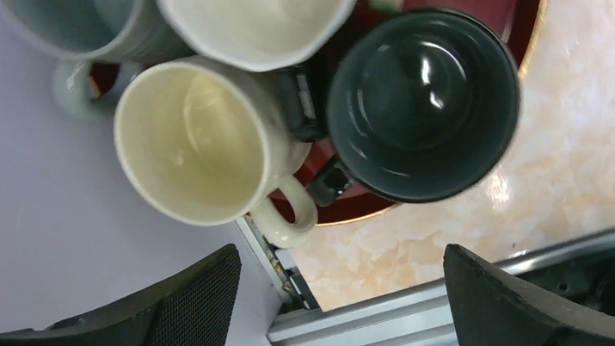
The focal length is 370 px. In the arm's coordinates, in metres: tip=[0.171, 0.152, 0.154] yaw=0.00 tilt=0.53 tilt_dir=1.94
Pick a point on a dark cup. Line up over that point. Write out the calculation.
Dark cup: at (425, 94)
Going straight down, the gripper lands at: (380, 162)
Offset right in the picture ≈ 0.029 m
Offset up in the picture ≈ 0.052 m
Picture right, in the arm's axes = (cos(yaw), sin(yaw)) = (cos(0.00), sin(0.00)) = (1.000, 0.000)
Picture up, in the arm's axes = (-sin(yaw), cos(yaw)) = (0.000, 1.000)
Move = offset right × picture right + offset up × picture up = 0.029 × (1.000, 0.000) + 0.052 × (0.000, 1.000) = (0.029, 0.052) m
Target = tip + move = (0.171, 0.152) + (0.029, 0.052) = (0.200, 0.204) m
Distance to move = √(0.029² + 0.052²) = 0.060 m
Already lined up (within 0.02 m)? 0.060 ≥ 0.02, so no
